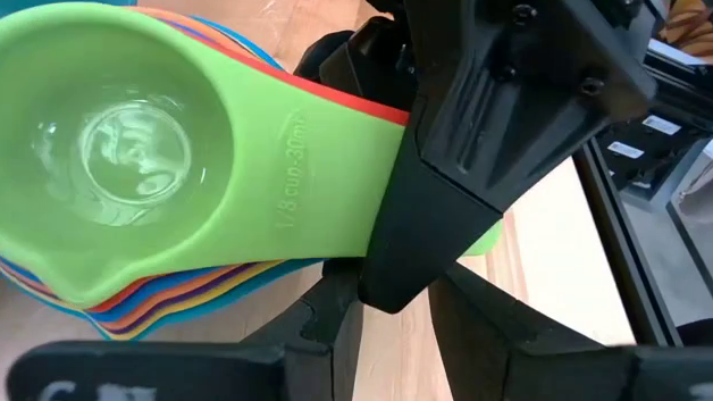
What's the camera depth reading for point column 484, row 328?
About 0.067m.
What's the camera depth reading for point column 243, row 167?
About 0.076m.
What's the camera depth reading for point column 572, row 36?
About 0.076m.
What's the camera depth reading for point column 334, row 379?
About 0.060m.
